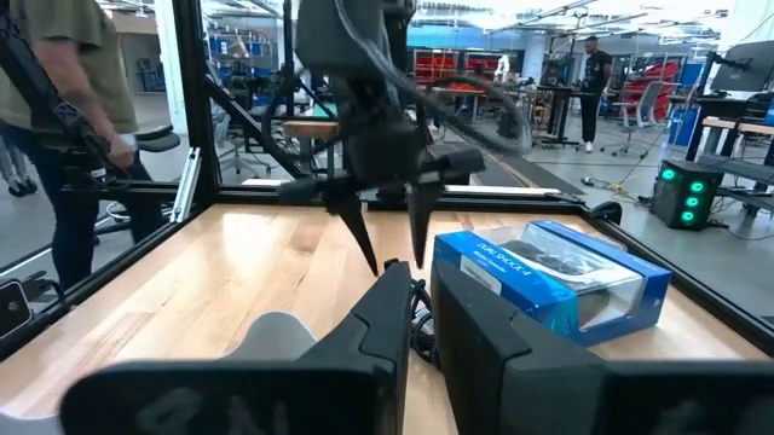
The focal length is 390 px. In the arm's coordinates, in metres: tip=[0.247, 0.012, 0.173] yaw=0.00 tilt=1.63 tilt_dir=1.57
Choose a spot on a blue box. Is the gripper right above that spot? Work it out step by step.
Blue box: at (582, 285)
Going straight down, the gripper lands: below the picture
Offset right in the picture ≈ 0.187 m
Offset up in the picture ≈ 0.245 m
Picture right, in the arm's axes = (cos(yaw), sin(yaw)) = (cos(0.00), sin(0.00)) = (1.000, 0.000)
Picture up, in the arm's axes = (-sin(yaw), cos(yaw)) = (0.000, 1.000)
Move = offset right × picture right + offset up × picture up = 0.187 × (1.000, 0.000) + 0.245 × (0.000, 1.000) = (0.187, 0.245) m
Target = tip + move = (0.247, 0.012) + (0.187, 0.245) = (0.434, 0.257) m
Distance to move = √(0.187² + 0.245²) = 0.308 m
Lined up (within 0.02 m)? 0.308 ≥ 0.02, so no
